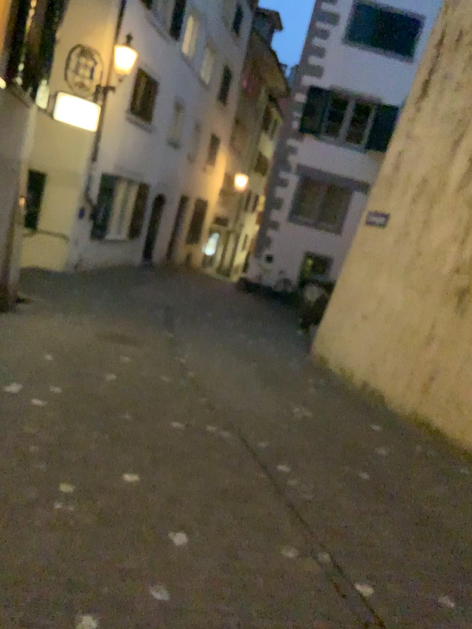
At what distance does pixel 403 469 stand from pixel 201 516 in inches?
89.8

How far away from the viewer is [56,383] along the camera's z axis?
15.1ft

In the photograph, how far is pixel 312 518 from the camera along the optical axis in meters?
3.22

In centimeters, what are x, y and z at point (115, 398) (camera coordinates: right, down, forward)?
(-105, 80, 468)

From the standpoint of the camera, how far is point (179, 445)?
3.95 m

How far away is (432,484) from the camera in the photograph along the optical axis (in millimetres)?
4285

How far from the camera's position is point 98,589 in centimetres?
208

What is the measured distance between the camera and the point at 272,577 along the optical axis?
2.48 meters

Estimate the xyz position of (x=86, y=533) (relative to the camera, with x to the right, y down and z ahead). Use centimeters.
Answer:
(-68, 104, 244)

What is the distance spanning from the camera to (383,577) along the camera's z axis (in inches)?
107

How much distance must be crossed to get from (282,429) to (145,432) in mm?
1490

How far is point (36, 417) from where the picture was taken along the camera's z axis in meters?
3.69

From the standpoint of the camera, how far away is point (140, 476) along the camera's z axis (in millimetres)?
3197

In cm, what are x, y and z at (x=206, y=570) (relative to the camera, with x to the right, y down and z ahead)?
(-13, 119, 240)

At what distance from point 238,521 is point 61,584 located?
1.15 m
